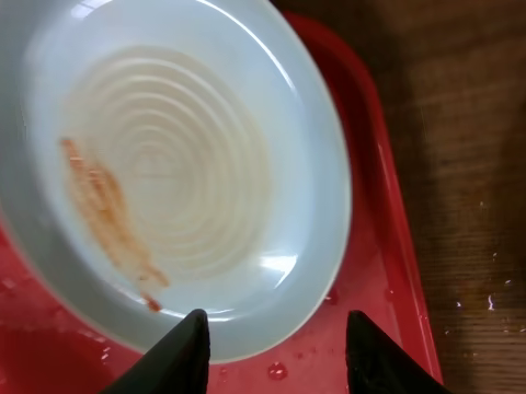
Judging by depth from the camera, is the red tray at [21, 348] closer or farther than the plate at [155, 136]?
farther
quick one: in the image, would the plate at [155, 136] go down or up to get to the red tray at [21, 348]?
down
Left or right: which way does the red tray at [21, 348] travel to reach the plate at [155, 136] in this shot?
right
